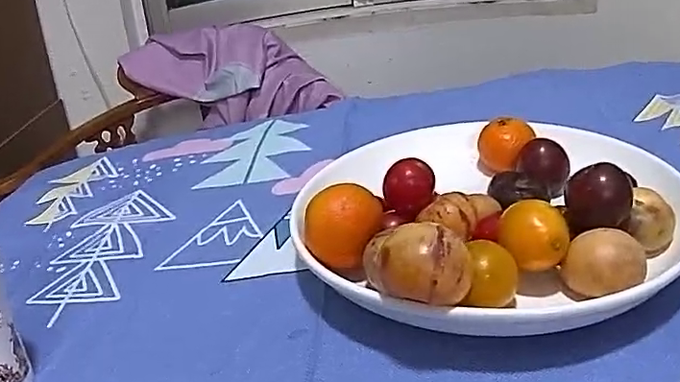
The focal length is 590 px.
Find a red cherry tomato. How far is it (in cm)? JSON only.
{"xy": [409, 179], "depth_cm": 33.5}
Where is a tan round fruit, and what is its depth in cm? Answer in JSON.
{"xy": [607, 261], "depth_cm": 28.9}
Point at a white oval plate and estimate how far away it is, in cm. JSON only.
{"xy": [447, 149], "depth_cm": 45.9}
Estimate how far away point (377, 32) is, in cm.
136.2
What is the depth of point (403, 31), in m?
1.366
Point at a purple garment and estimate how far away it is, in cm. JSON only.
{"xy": [233, 71], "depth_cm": 105.6}
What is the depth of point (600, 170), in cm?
31.0
